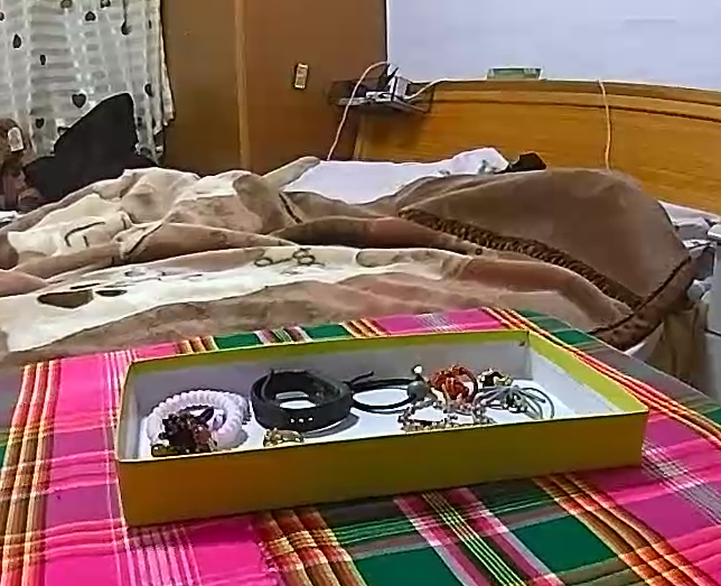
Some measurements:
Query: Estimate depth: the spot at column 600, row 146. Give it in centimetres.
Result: 158.1 centimetres
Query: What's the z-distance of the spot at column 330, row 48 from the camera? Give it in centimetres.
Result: 227.9 centimetres
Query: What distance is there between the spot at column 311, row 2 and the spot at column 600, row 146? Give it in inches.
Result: 45.1 inches
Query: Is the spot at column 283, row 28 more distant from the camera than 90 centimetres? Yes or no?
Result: yes
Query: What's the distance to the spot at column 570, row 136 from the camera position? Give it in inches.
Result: 65.3 inches
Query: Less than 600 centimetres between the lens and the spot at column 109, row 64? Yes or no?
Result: yes
